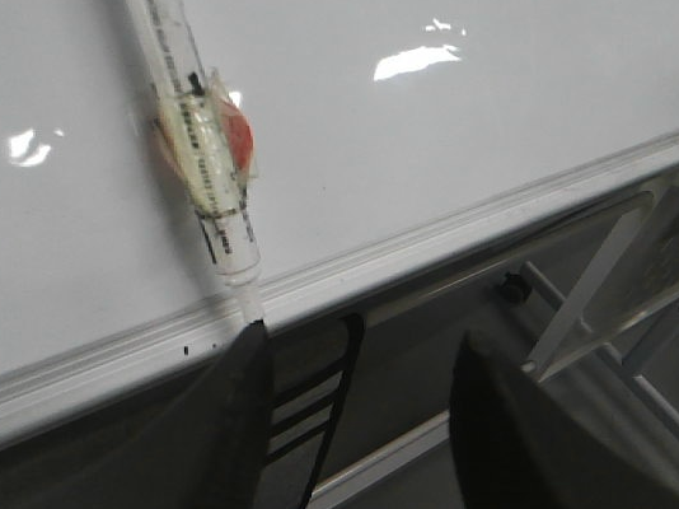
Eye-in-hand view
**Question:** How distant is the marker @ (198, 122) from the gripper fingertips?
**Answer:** approximately 10.3 cm

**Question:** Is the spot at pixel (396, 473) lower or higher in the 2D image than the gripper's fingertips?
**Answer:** lower

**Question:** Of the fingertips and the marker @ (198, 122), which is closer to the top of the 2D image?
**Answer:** the marker @ (198, 122)

